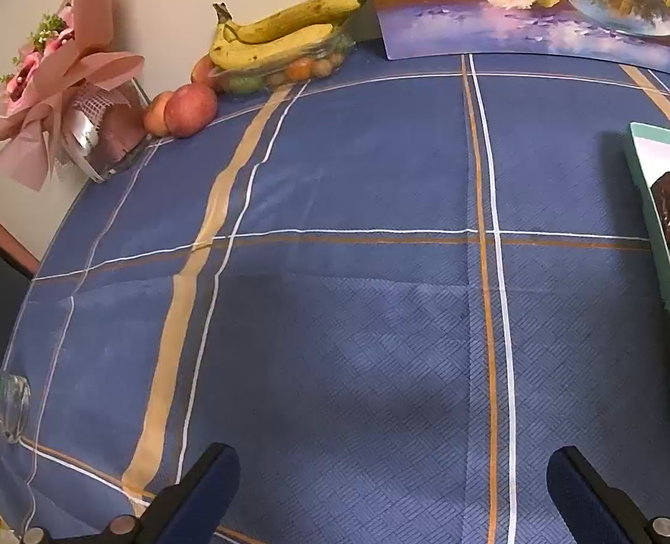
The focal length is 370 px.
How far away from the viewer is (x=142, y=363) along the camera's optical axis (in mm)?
260

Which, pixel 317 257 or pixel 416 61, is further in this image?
pixel 416 61

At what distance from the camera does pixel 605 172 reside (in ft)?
0.72

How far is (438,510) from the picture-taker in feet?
0.47

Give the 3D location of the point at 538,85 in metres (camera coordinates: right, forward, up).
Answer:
(0.193, 0.301, 0.201)

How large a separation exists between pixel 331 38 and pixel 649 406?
478 mm

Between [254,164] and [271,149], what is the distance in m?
0.02

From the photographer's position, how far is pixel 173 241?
32.8 cm

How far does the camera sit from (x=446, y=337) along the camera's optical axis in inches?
7.62

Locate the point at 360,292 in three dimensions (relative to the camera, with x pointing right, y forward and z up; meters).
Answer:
(0.015, 0.228, -0.013)

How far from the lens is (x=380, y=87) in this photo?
1.199 feet

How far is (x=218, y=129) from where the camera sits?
1.426 ft

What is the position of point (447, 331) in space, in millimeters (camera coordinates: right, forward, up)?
(62, 195, -32)

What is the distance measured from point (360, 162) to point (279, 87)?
24.1 centimetres

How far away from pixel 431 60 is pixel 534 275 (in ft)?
1.04

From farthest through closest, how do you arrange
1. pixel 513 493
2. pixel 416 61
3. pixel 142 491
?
pixel 416 61, pixel 142 491, pixel 513 493

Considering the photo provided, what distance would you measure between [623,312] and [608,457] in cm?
8.6

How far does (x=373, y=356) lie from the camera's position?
202mm

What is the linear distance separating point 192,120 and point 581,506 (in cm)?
52.1

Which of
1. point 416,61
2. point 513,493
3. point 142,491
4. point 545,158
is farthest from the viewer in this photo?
point 416,61

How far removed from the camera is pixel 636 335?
0.508 ft

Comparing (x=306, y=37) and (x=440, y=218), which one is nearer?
(x=440, y=218)

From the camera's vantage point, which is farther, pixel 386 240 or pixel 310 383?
pixel 386 240
